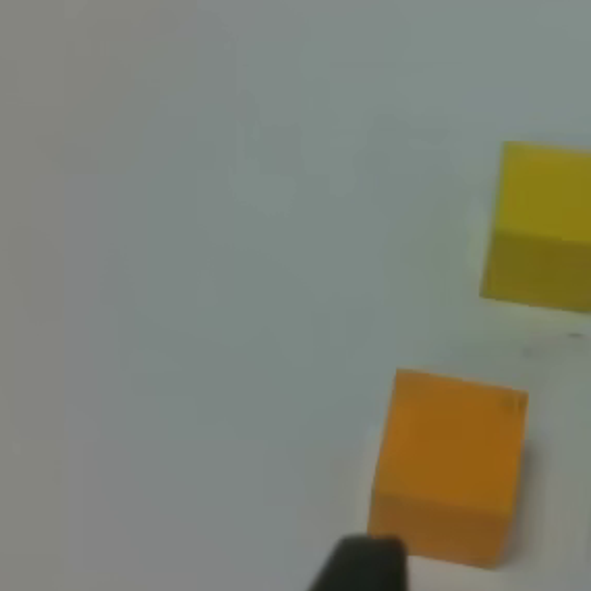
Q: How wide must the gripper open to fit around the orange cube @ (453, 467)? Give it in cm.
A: 4.1
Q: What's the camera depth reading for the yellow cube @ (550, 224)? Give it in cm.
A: 41.0
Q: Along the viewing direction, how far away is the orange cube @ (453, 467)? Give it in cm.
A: 35.4
